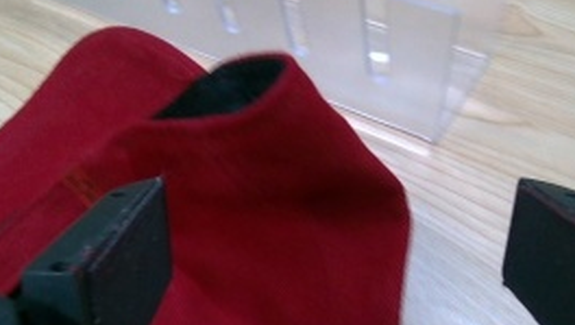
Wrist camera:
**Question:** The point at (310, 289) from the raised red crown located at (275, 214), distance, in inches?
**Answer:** 1.1 in.

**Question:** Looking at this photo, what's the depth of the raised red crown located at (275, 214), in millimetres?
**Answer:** 166 mm.

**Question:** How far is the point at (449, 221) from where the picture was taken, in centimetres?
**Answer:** 18.5 cm.

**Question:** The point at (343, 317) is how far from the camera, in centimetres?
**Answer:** 15.7 cm.

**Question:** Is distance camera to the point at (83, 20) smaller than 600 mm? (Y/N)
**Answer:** Y.

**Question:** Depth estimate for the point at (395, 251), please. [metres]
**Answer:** 0.166 m.

